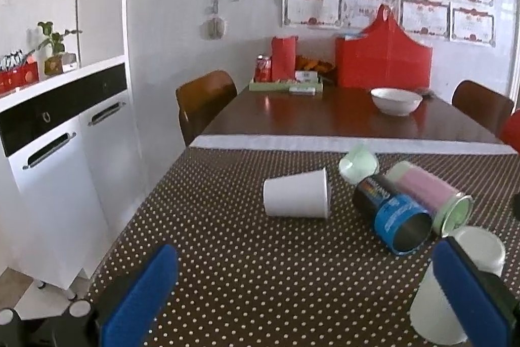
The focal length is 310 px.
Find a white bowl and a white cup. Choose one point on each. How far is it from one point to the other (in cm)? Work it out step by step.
White bowl: at (392, 101), depth ≈ 92.7 cm
White cup: at (302, 195), depth ≈ 42.5 cm
Offset across the image ≈ 34.9 cm
Depth offset = 92.7 - 42.5 = 50.2 cm
Total distance = √(offset across the image² + depth offset²) = √(34.9² + 50.2²) = 61.1 cm
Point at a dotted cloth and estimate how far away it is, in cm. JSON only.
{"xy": [282, 341], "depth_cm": 26.4}
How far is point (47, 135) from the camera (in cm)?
87.6
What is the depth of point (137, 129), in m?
1.617
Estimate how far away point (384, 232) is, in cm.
37.1
